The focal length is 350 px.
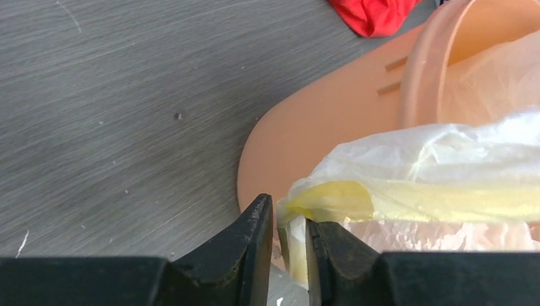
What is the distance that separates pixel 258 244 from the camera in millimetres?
94

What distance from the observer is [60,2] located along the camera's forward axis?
0.306 m

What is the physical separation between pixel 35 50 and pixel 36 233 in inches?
5.75

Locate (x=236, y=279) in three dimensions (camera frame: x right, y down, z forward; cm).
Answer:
(-0.6, 2.2, 6.1)

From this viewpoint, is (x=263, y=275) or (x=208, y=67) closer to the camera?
(x=263, y=275)

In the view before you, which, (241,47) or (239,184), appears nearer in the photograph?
(239,184)

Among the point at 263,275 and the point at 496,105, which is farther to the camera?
the point at 496,105

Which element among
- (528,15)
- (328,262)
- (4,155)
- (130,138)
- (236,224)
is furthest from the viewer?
(130,138)

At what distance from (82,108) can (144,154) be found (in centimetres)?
6.2

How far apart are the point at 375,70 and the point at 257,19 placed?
0.237 meters

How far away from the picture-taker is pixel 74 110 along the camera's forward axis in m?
0.301

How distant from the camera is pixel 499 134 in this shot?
13.6 centimetres

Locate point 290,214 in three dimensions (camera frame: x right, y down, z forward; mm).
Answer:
(8, 24, 135)

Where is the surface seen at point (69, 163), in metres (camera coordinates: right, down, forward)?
(-0.164, 0.008, 0.294)

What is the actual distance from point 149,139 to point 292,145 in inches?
5.58

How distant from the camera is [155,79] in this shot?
33.7 cm

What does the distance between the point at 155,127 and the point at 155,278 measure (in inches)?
12.37

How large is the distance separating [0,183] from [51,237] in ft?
0.179

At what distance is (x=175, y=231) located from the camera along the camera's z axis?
330mm

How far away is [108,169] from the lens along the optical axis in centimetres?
30.8

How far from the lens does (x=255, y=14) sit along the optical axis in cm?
40.3

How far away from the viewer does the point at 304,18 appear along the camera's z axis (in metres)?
0.440

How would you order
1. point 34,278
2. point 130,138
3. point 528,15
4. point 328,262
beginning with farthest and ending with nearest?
point 130,138 > point 528,15 > point 328,262 > point 34,278
